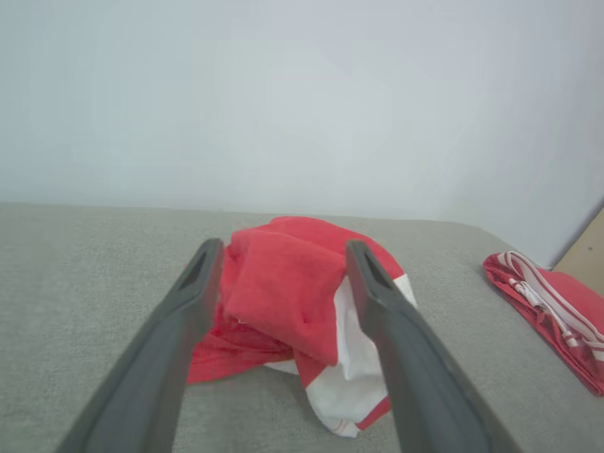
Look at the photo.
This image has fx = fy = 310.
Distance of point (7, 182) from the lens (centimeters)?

42.2 centimeters

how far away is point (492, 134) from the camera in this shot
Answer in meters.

0.766 meters

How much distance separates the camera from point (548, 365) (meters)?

0.313 meters

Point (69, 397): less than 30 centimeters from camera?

yes

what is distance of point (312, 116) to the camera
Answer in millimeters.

571 millimeters

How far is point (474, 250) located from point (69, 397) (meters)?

0.557 meters

